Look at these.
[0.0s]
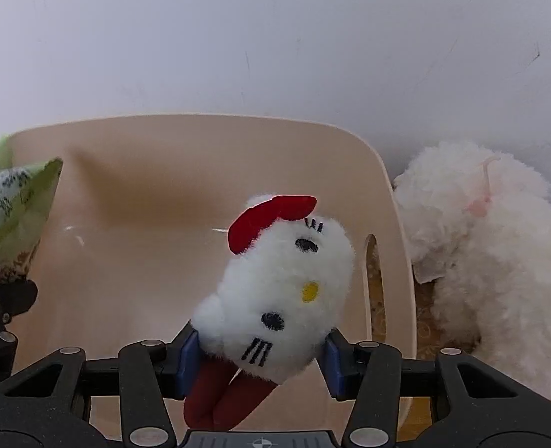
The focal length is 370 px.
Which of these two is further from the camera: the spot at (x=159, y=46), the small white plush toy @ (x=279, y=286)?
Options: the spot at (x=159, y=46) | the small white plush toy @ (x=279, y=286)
the spot at (x=159, y=46)
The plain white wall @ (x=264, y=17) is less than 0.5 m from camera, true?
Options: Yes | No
Yes
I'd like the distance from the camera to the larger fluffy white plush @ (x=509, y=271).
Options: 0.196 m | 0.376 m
0.196 m
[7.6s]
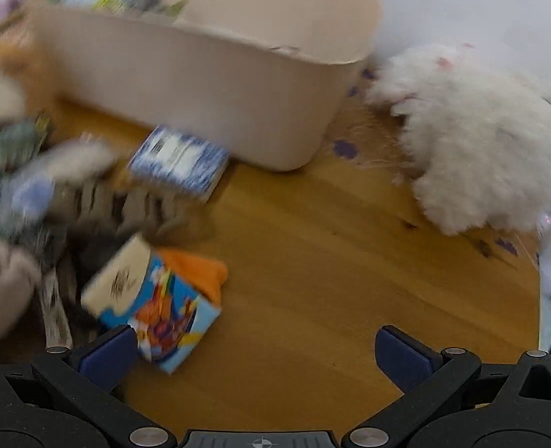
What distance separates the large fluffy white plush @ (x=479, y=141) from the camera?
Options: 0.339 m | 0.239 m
0.239 m
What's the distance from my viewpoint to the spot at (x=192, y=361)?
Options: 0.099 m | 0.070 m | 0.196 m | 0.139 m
0.196 m
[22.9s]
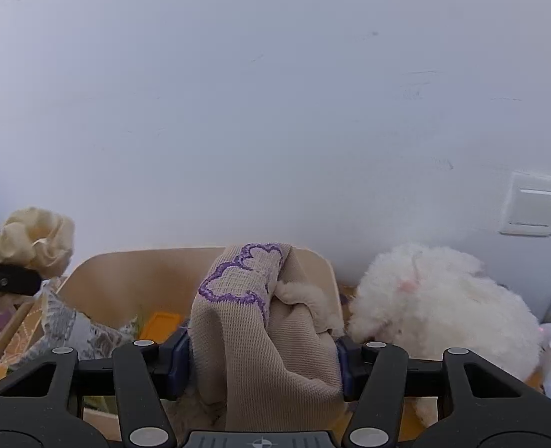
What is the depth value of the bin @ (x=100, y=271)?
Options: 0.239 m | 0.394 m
0.394 m
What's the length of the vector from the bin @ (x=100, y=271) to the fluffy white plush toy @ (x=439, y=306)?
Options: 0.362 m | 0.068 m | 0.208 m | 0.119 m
0.362 m
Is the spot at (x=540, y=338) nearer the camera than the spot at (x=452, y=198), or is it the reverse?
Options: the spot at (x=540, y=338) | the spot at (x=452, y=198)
the spot at (x=540, y=338)
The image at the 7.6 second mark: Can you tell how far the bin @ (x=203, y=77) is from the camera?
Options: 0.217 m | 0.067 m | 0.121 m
0.217 m
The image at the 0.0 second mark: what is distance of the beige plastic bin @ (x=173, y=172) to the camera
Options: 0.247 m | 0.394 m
0.247 m
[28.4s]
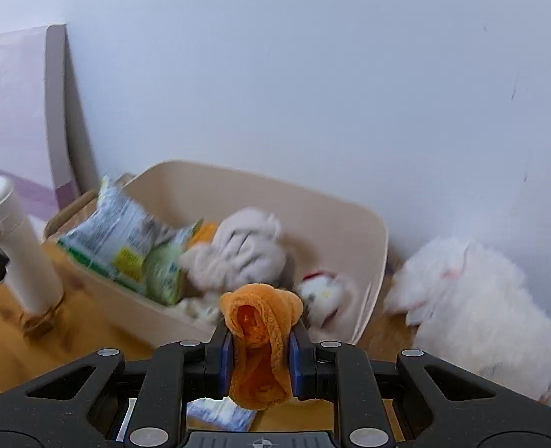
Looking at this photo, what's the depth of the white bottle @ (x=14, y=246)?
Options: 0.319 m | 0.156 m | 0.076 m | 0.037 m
0.319 m
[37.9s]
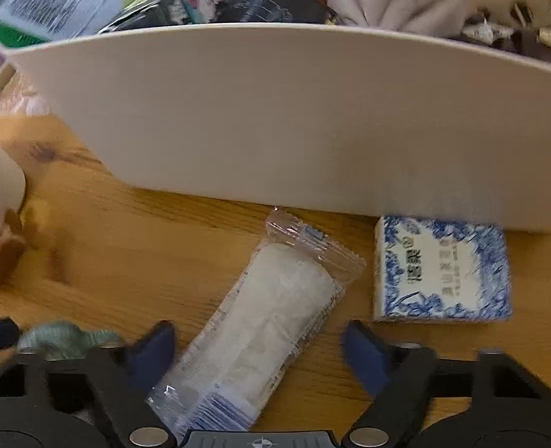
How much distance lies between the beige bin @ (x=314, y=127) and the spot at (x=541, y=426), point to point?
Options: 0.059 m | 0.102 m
0.102 m
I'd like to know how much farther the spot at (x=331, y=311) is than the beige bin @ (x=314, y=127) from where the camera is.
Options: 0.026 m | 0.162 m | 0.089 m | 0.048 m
0.048 m
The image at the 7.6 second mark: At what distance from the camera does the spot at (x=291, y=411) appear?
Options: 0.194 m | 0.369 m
0.194 m
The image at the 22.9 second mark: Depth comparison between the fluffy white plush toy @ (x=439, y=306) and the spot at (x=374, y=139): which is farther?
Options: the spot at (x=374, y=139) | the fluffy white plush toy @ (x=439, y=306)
the spot at (x=374, y=139)
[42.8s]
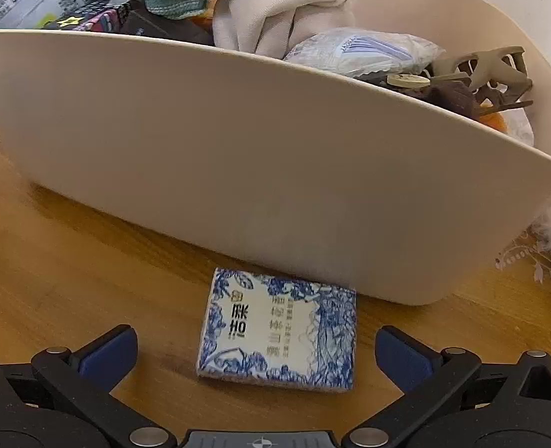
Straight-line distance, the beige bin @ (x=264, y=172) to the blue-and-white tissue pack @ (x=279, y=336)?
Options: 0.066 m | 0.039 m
0.066 m
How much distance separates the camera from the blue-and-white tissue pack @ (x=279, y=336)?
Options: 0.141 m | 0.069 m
0.141 m
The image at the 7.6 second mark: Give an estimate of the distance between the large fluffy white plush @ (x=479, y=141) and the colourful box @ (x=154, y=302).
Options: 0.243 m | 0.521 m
0.243 m
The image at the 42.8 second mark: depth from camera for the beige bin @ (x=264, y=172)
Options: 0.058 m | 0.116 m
0.116 m
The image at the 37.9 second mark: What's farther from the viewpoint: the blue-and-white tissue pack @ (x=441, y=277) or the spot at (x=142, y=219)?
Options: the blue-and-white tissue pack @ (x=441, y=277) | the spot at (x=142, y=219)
the spot at (x=142, y=219)
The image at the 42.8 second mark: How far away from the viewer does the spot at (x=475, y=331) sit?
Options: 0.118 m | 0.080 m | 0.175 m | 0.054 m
0.175 m
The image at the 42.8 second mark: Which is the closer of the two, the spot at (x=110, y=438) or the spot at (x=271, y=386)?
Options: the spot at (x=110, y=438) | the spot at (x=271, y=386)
the spot at (x=110, y=438)
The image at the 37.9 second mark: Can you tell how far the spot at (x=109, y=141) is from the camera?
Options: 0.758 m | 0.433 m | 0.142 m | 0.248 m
0.142 m
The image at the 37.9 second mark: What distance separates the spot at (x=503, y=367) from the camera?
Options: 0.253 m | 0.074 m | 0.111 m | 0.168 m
0.074 m
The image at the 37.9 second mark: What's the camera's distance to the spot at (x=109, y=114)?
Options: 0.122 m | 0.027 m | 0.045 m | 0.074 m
0.122 m
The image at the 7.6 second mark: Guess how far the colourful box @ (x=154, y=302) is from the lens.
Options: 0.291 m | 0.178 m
0.178 m
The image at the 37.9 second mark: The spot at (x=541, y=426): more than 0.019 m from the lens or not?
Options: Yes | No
Yes
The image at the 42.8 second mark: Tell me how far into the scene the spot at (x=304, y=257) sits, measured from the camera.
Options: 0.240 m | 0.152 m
0.152 m
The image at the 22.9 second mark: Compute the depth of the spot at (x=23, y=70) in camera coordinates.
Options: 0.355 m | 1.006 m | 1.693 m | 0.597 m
0.355 m
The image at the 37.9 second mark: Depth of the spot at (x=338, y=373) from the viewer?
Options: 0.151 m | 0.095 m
0.151 m
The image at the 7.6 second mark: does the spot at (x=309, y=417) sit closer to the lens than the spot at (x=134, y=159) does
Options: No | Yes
Yes
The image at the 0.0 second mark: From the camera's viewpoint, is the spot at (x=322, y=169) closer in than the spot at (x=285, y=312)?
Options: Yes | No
No
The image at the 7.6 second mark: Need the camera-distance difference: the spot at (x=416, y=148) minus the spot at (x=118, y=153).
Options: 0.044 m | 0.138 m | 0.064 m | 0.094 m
0.064 m
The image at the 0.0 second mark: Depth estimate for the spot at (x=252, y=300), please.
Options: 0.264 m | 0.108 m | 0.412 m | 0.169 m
0.108 m
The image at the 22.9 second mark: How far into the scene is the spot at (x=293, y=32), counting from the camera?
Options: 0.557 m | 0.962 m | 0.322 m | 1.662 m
0.322 m
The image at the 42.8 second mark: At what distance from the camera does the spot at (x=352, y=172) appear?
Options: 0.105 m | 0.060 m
0.105 m
